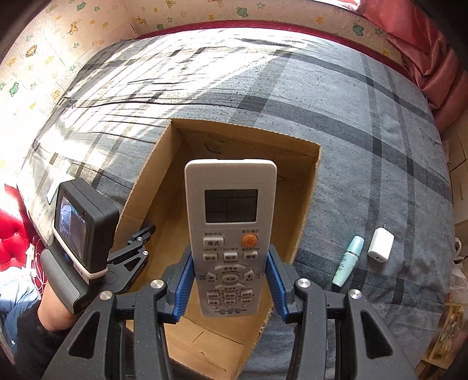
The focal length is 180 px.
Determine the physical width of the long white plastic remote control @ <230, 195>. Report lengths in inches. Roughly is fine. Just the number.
2

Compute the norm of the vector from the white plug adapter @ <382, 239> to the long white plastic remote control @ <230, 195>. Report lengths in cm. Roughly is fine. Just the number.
30

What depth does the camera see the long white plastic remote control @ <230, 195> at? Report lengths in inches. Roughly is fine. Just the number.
3

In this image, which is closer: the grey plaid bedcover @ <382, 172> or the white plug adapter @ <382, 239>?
white plug adapter

